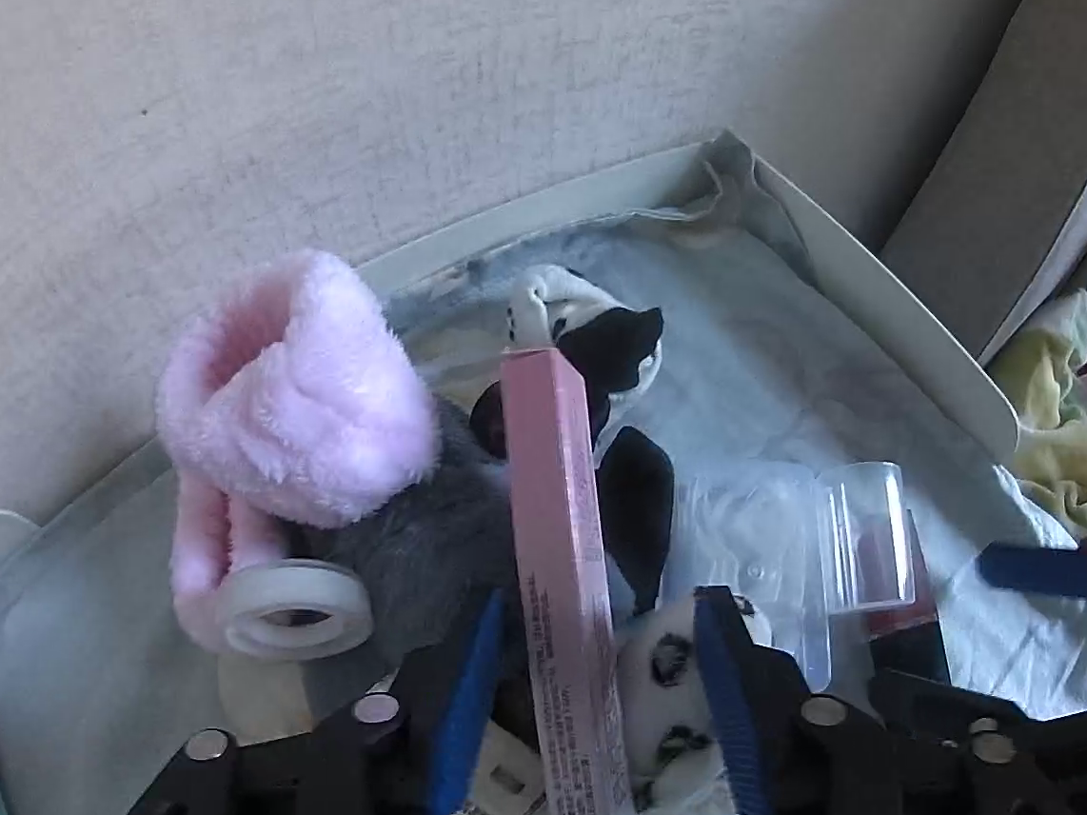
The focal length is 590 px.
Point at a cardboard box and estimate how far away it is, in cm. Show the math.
Position in the image: (556, 520)
Endpoints: (527, 640), (611, 630)
Apparent size = √((611 - 527)² + (640 - 630)²) = 85 px
Actual size ≈ 1.7 cm
Distance from the camera = focal length × actual size / apparent size = 590 × 1.7 / 85 = 11.8 cm
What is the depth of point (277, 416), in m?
0.117
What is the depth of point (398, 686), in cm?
8.6
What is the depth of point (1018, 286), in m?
0.314
